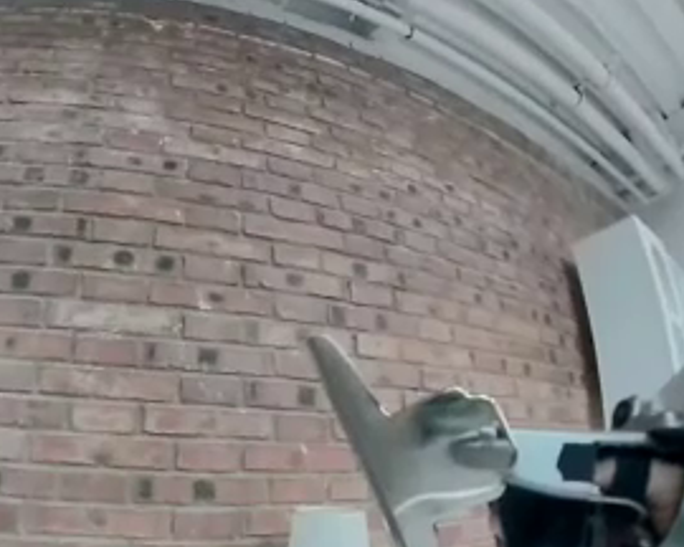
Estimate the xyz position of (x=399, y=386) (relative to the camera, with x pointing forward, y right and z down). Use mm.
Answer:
(839, 131, 237)

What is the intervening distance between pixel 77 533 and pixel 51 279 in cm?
44.3

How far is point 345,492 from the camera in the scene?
2.197 feet

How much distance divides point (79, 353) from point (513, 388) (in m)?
1.07

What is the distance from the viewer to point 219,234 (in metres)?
0.75

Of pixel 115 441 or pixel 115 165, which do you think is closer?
pixel 115 441

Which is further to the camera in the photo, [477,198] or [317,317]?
[477,198]

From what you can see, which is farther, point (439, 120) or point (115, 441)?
point (439, 120)

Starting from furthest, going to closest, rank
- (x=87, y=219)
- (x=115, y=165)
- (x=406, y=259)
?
1. (x=406, y=259)
2. (x=115, y=165)
3. (x=87, y=219)

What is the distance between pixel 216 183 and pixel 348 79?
68.1 cm

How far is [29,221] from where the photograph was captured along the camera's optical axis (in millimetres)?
553

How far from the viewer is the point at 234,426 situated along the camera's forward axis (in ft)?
1.98

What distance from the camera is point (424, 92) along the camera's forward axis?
4.862ft

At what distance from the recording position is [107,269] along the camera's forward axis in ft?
1.96

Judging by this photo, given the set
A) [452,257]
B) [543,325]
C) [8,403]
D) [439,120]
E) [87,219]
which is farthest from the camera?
[439,120]

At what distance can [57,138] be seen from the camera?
65.7 cm

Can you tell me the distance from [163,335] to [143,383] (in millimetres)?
95

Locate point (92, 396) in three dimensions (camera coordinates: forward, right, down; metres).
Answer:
(0.492, -0.389, 0.186)

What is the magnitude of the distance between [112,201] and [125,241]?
9.6cm

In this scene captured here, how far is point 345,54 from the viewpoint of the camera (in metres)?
1.33

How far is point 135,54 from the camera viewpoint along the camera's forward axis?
2.867ft

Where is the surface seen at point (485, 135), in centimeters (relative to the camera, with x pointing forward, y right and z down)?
(159.3, 56.9, -54.0)

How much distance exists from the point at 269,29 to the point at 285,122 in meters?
0.45
